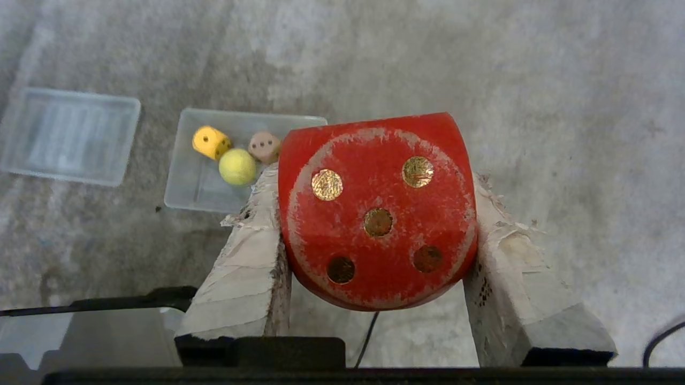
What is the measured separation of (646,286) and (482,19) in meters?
0.56

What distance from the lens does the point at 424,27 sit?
678 millimetres

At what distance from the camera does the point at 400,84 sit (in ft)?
2.17

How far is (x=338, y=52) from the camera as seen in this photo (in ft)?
2.25

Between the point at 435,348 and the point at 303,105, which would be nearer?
the point at 435,348

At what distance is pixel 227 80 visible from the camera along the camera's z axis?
0.70 m

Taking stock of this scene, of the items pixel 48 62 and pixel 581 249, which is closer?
pixel 581 249

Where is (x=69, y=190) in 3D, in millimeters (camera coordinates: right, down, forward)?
(-551, -10, 687)

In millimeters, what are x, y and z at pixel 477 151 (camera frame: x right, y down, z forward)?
(244, -81, 628)

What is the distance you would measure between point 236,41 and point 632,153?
2.569 feet

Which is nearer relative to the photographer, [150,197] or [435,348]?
[435,348]

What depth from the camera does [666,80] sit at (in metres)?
0.63

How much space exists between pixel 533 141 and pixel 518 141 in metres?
0.03

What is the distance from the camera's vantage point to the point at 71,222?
26.55 inches

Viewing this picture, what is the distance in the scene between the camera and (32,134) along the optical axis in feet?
2.35

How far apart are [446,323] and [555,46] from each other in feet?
1.82

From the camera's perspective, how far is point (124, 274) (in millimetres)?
647
